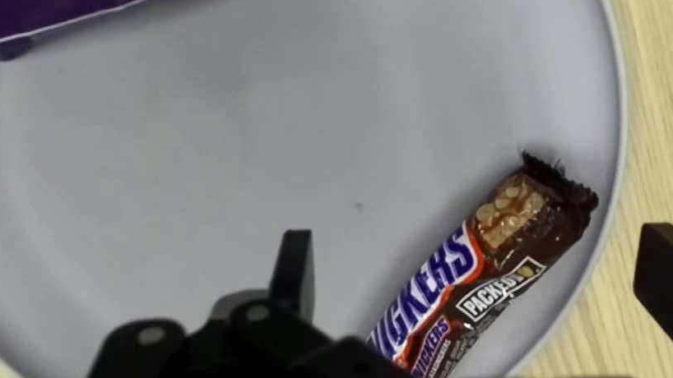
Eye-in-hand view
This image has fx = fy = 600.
### I want to know how far the point at <596, 181> is from the camera. (Unit: millimetres)
The point at <596, 181> sits about 222 millimeters away.

### Tell me the distance between the camera and the point at <2, 339>. (Unit: millimetres)
Roughly 241 millimeters from the viewpoint.

### The point at <316, 34> from the point at <563, 193>, distance? (Unit: millimetres)
Close to 106 millimeters.

### Depth to the point at <410, 310>, please. (Unit: millimetres)
Around 222 millimeters.

### How far into the scene is the point at <563, 193>, counting from the camera? (Unit: millimetres)
210 millimeters, roughly.

### Range to the point at <581, 19>? (Unit: millimetres)
I'd estimate 209 millimeters.

### What distance is there between the point at <82, 89> and the point at <410, 310>? (Unit: millimetres)
About 147 millimeters, straight-line.

